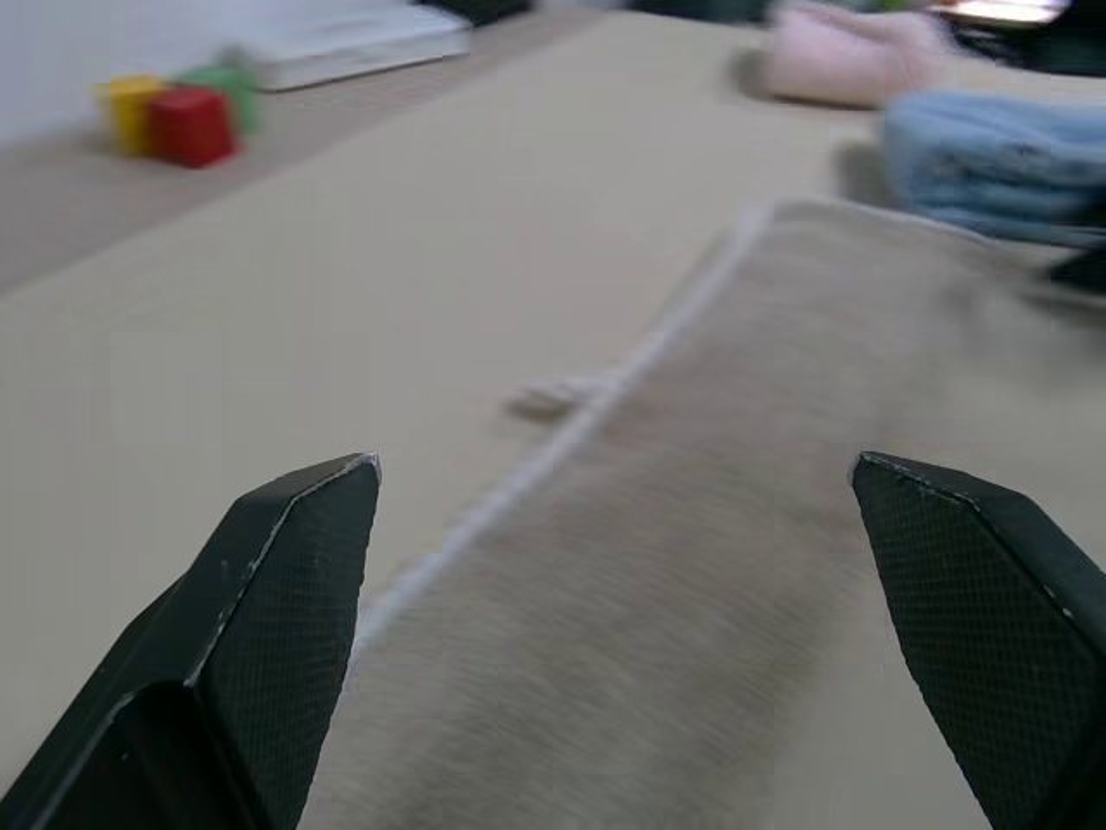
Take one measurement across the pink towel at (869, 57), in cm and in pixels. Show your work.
True size ≈ 12.7 cm
Edge pixels: (773, 47), (939, 65)
Apparent size = √((939 − 773)² + (65 − 47)²) = 167 px
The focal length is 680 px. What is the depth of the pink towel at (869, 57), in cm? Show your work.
Depth = focal length × true size ÷ apparent size = 680 × 12.7 ÷ 167 = 51.7 cm
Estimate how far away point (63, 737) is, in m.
0.05
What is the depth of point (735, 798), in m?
0.15
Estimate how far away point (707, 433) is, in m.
0.24
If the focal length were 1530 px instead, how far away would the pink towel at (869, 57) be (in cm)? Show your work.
Depth = focal length × true size ÷ apparent size = 1530 × 12.7 ÷ 167 = 116.4 cm
